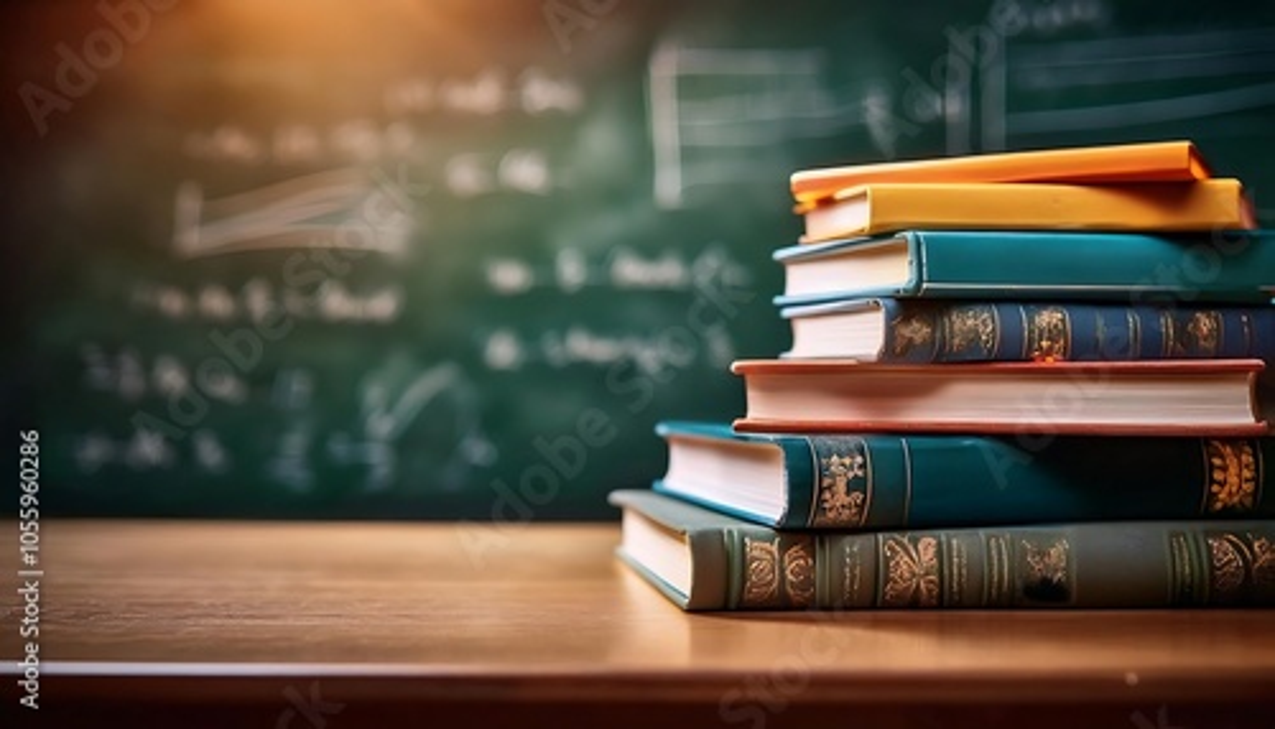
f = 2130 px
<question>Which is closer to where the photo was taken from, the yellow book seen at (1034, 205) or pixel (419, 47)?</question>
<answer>The yellow book seen at (1034, 205).</answer>
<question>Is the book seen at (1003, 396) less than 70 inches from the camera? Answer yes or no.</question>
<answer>Yes.</answer>
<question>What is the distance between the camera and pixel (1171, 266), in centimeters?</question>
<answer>93.5 centimeters.</answer>
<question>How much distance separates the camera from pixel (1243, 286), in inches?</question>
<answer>37.2 inches.</answer>
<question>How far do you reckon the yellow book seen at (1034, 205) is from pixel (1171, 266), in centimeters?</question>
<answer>6.6 centimeters.</answer>
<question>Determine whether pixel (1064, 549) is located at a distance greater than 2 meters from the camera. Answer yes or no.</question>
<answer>No.</answer>
